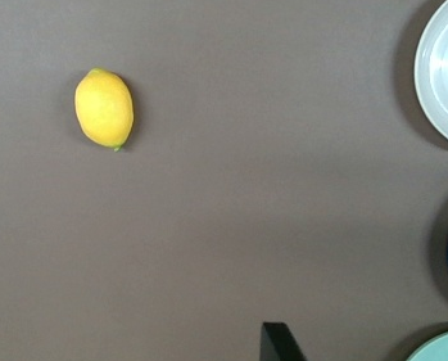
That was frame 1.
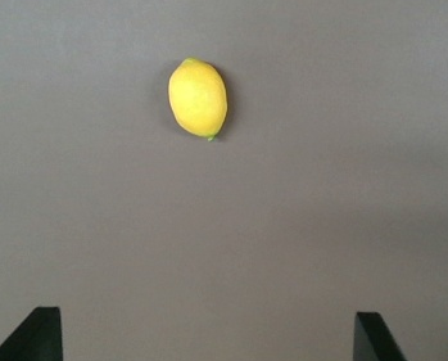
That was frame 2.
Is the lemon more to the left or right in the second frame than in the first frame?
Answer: right
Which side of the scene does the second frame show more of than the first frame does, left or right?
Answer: left
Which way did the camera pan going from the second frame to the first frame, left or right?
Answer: right
